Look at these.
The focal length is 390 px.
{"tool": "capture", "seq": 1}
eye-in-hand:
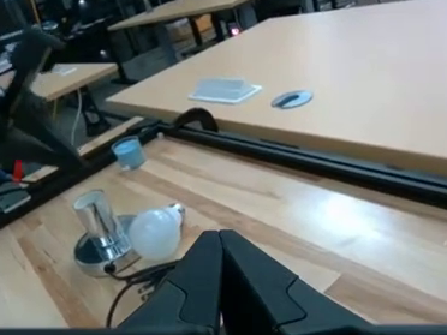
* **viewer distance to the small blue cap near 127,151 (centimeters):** 67.2
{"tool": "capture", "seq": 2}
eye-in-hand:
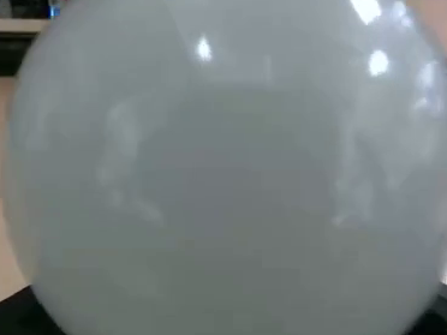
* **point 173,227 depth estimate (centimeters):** 5.2
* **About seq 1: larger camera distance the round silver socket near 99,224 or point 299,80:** point 299,80
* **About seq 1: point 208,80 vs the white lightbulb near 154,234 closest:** white lightbulb near 154,234
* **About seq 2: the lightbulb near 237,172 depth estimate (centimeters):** 5.1
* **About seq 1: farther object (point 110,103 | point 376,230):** point 110,103
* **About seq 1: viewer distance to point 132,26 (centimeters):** 340.0
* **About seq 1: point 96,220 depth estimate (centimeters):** 44.4
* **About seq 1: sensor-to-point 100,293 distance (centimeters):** 41.9
